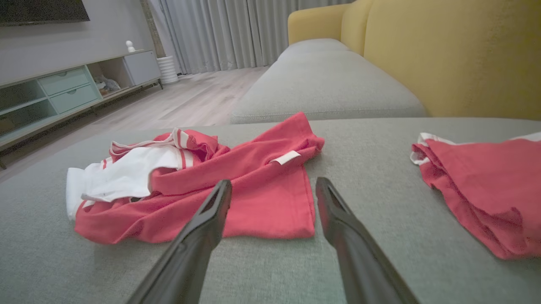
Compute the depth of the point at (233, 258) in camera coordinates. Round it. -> 7 inches.
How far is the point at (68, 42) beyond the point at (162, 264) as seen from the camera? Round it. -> 73 inches.
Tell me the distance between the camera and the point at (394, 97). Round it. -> 21 inches.
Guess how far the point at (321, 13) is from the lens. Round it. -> 89 inches.
